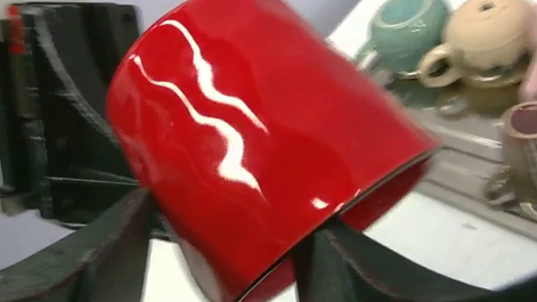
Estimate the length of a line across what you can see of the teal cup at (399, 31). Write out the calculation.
Actual span ≈ 8.5 cm
Edge pixels: (372, 20), (434, 46)
Apparent span = √((434 − 372)² + (46 − 20)²) = 67 px
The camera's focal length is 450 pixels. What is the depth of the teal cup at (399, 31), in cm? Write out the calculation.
Depth = focal length × actual span ÷ apparent span = 450 × 8.5 ÷ 67 = 57.1 cm
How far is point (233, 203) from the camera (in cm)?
11.6
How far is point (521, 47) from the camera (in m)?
0.465
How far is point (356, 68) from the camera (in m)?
0.130
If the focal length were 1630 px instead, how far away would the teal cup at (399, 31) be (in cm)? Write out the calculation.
Depth = focal length × actual span ÷ apparent span = 1630 × 8.5 ÷ 67 = 206.8 cm
